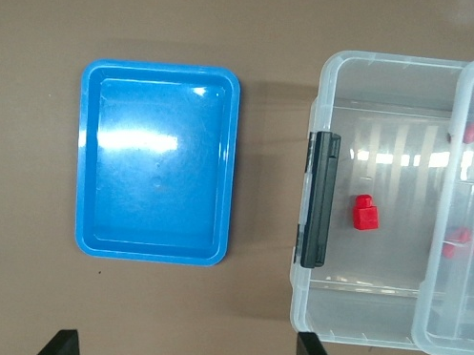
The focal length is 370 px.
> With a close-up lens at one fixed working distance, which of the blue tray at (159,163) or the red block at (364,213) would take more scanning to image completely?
the blue tray
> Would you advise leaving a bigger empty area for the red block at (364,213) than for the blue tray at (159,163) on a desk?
no
